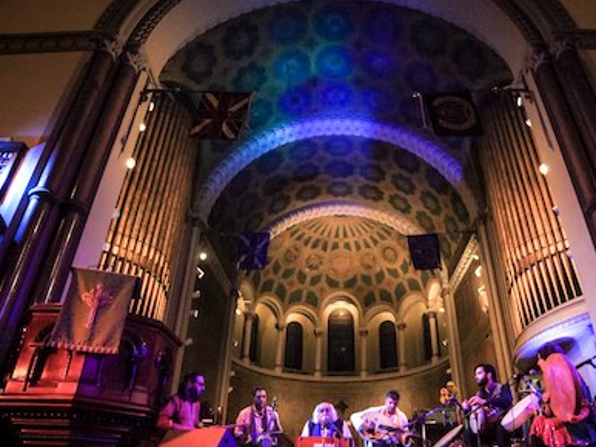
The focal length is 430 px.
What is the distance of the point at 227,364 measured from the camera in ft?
47.8

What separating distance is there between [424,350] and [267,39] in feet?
49.2

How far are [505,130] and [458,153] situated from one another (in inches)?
93.5

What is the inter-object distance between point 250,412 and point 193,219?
712cm

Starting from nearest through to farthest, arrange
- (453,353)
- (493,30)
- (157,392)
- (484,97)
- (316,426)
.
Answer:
(157,392)
(316,426)
(493,30)
(484,97)
(453,353)

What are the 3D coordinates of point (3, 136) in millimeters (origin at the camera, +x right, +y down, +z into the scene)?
(-4498, -1346, 7213)

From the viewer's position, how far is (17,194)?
6.45 m

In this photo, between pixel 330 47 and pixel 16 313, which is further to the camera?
pixel 330 47

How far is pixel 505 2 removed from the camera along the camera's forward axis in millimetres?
8194

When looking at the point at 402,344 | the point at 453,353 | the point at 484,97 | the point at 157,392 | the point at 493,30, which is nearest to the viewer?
the point at 157,392

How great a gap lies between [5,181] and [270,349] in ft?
52.4

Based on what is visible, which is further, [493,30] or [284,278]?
[284,278]

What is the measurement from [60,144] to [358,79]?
9.00 metres

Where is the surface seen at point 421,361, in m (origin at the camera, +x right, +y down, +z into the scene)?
(5.92, 6.55, 19.60)

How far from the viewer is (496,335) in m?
10.6

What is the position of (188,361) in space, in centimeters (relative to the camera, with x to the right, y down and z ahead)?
(-289, 376, 1198)

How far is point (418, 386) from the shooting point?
18725mm

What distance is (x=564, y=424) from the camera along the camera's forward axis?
4.53 metres

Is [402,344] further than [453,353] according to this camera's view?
Yes

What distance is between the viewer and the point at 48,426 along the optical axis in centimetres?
398

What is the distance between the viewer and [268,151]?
50.3ft

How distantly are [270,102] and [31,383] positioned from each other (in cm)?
1090

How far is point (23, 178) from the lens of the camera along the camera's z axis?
6.61 meters
